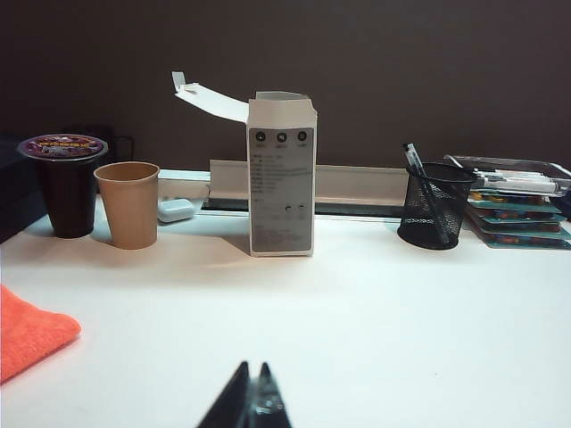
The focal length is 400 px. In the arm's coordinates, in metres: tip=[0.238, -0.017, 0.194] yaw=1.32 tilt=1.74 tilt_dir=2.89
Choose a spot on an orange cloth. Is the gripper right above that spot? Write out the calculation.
Orange cloth: at (31, 331)
Where the gripper would land: below the picture
Gap right in the picture ~ -0.208 m
Gap up in the picture ~ 0.209 m
Picture right, in the arm's axes = (cos(yaw), sin(yaw)) = (cos(1.32), sin(1.32)) = (0.248, 0.969)
Picture up, in the arm's axes = (-sin(yaw), cos(yaw)) = (-0.969, 0.248)
Move = gap right * picture right + gap up * picture up = -0.208 * (0.248, 0.969) + 0.209 * (-0.969, 0.248) = (-0.254, -0.150) m
Target = tip + move = (0.238, -0.017) + (-0.254, -0.150) = (-0.016, -0.167) m
Length of the move = sqrt((-0.254)**2 + (-0.150)**2) = 0.295 m
Lined up (within 0.02 m)? 0.295 >= 0.02, so no
